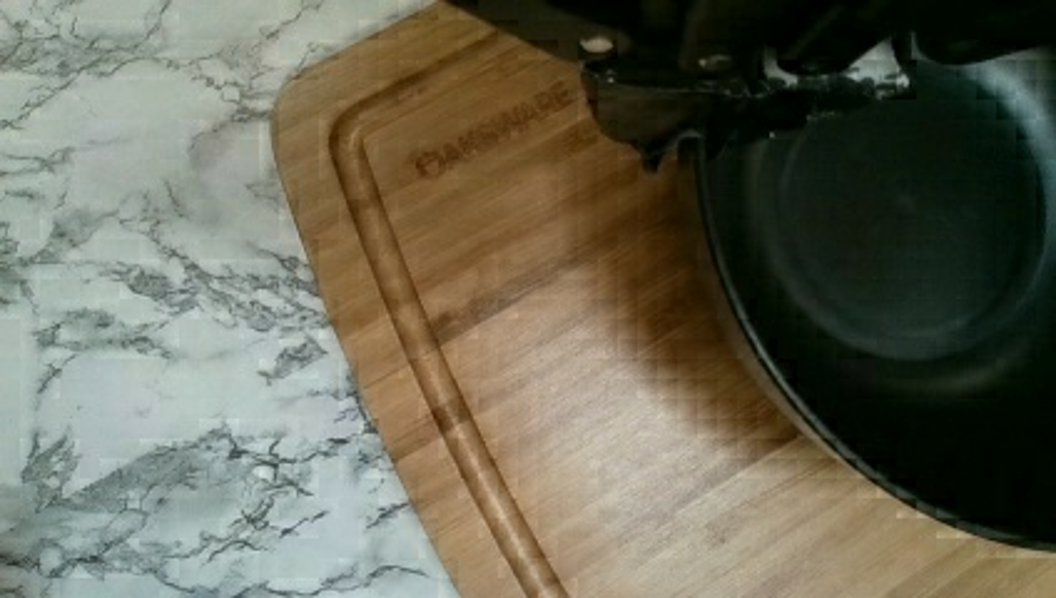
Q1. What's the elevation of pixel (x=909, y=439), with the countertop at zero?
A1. around 1.3 inches

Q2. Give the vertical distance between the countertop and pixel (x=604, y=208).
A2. around 0.7 inches

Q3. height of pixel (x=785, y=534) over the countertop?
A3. around 0.6 inches

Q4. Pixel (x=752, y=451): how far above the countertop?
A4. around 0.6 inches

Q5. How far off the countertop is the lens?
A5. around 9.2 inches

